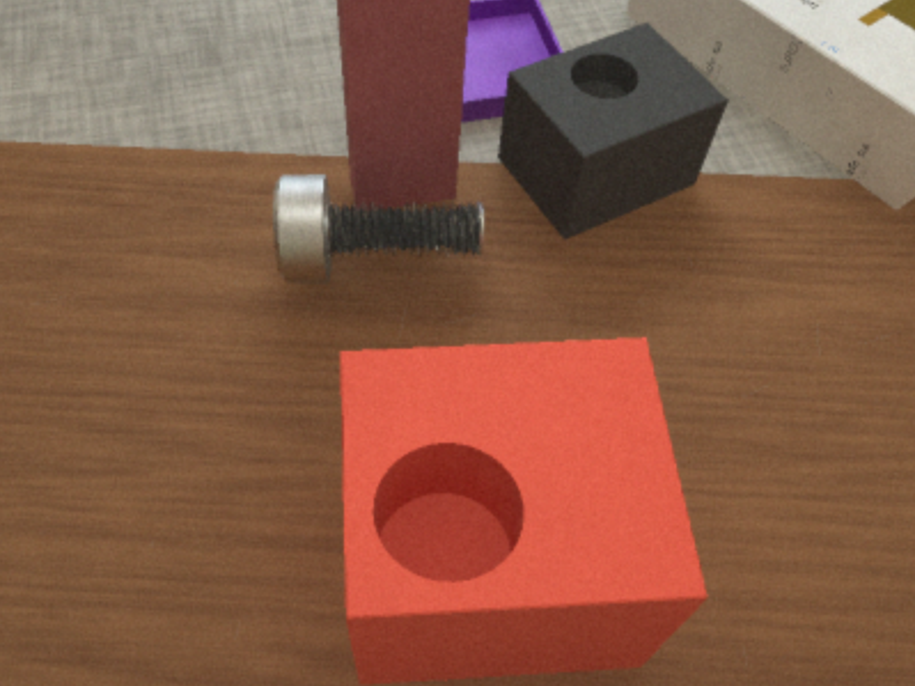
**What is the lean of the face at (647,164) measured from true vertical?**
0 degrees

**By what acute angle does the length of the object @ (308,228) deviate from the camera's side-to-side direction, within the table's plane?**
2 degrees

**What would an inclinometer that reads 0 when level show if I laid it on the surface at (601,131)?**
0 degrees

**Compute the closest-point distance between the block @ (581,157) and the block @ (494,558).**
9 centimeters

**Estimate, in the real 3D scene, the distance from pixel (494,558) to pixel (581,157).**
15 centimeters

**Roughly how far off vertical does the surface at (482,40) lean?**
90 degrees

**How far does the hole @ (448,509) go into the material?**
3 centimeters

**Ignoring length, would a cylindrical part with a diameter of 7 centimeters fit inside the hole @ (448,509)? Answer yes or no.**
no

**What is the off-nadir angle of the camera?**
35 degrees

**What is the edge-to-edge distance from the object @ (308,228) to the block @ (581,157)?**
3 centimeters

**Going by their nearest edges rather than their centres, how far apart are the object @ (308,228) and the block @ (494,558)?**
7 centimeters

